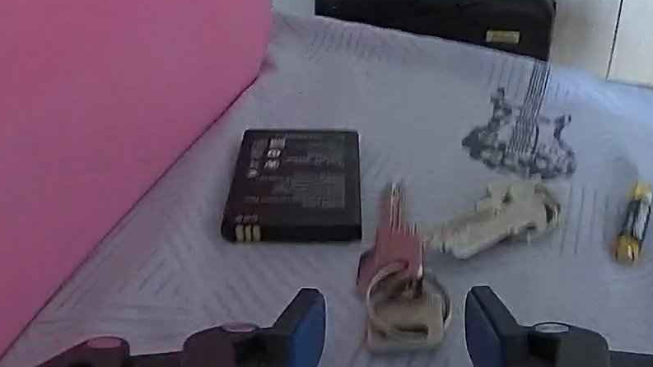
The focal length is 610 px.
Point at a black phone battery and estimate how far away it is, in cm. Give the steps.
Pixel: (296, 185)
Opposite edges: (230, 185), (360, 185)
Span in the image = 360 − 230 = 130 px
Physical span ≈ 4.9 cm
Depth = focal length × physical span ÷ span in the image = 610 × 4.9 ÷ 130 = 23.0 cm
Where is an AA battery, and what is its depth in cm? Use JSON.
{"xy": [632, 222], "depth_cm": 21.4}
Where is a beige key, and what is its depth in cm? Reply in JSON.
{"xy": [496, 218], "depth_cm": 21.5}
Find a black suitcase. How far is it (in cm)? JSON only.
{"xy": [435, 8], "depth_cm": 83.9}
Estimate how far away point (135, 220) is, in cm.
21.0
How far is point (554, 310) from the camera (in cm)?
18.6
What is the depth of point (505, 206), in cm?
22.2
